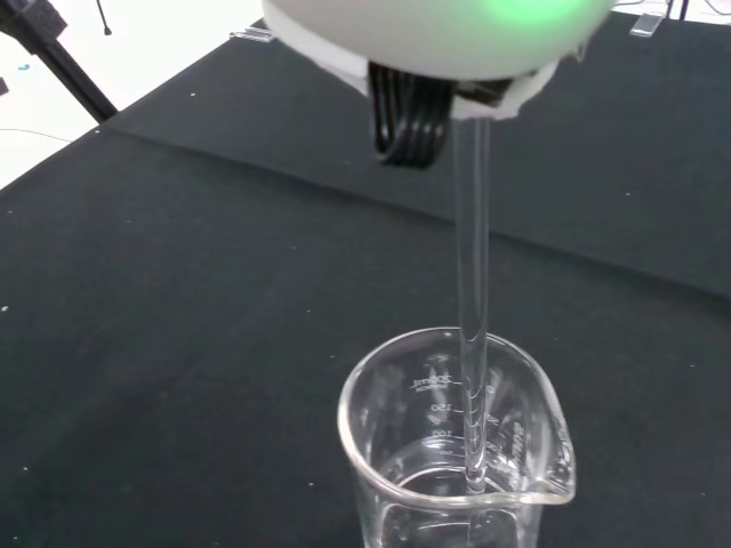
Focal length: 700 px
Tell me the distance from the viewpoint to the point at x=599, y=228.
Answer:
41.6 centimetres.
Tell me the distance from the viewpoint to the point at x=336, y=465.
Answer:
31.4 centimetres.
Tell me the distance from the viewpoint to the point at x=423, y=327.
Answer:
37.1 centimetres.
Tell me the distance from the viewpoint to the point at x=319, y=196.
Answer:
46.5 centimetres.
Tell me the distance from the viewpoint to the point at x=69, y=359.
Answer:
37.7 centimetres.
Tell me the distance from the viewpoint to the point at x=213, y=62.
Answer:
63.2 centimetres.
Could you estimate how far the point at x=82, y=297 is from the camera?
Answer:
41.2 centimetres.
